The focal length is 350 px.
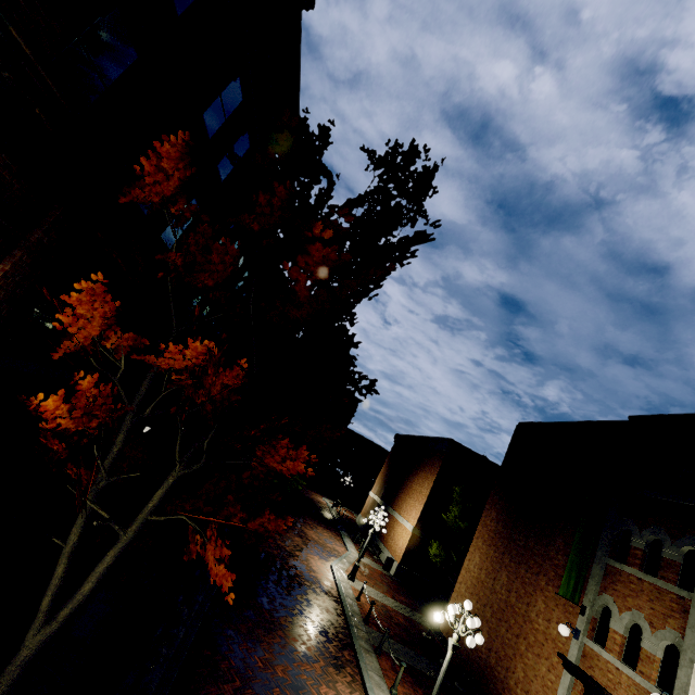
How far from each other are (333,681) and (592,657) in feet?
25.8

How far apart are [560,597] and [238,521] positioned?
12761 millimetres

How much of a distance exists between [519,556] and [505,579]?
3.88 feet

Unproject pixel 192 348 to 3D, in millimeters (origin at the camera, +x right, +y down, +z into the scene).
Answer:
(-2286, 8, 5133)

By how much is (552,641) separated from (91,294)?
54.5 feet

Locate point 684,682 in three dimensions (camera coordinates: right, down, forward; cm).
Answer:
(811, 806, 836)

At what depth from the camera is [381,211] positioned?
256 inches

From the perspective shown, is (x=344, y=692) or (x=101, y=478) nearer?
(x=101, y=478)

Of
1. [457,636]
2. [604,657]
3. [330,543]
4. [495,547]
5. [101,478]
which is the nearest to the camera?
[101,478]

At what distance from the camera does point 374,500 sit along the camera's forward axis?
36.4 m

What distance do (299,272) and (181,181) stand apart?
6.83 feet

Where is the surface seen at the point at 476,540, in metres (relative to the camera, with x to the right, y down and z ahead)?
(6.74, 10.10, 18.20)

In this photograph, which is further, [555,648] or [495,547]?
[495,547]

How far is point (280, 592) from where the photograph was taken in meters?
13.5

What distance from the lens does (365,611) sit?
51.6 ft

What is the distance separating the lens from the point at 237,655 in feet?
29.5

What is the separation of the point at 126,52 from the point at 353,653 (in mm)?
17524

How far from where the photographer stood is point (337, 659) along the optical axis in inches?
441

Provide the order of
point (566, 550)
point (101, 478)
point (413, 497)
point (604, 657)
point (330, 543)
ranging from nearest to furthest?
point (101, 478) → point (604, 657) → point (566, 550) → point (330, 543) → point (413, 497)

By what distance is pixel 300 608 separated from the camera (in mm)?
13102

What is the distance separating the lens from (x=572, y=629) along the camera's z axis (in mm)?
11172

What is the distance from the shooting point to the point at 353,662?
11.5 m

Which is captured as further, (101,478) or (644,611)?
(644,611)
